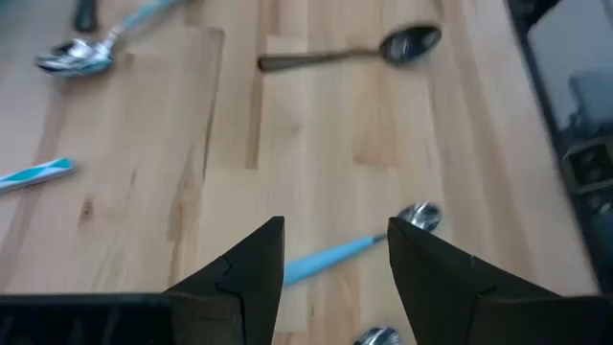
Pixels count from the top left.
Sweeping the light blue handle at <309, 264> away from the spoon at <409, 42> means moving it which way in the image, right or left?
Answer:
left
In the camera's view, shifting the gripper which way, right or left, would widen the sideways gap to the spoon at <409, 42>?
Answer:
left
